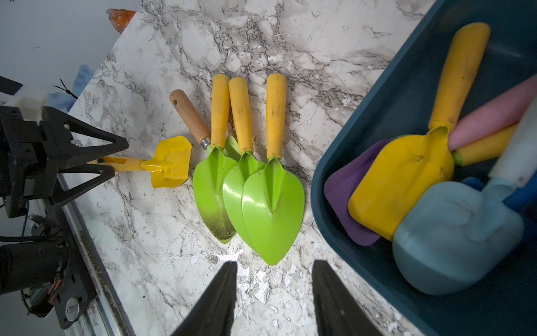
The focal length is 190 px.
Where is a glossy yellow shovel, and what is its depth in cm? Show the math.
Location: (412, 163)
Edges: (373, 230), (479, 64)
Apparent size = sqrt((479 - 373)^2 + (230 - 64)^2) = 197 px
Real size ≈ 16.1 cm
Distance from the camera = focal length * real size / apparent size = 190 * 16.1 / 197 = 15.5 cm
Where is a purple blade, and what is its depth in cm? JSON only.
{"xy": [342, 183], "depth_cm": 17.1}
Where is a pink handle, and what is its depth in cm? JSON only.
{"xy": [483, 120], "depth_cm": 15.1}
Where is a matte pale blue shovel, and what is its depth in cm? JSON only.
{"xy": [459, 231], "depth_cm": 14.0}
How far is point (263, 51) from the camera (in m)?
0.270
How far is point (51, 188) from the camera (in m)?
0.186
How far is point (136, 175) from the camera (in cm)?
31.0
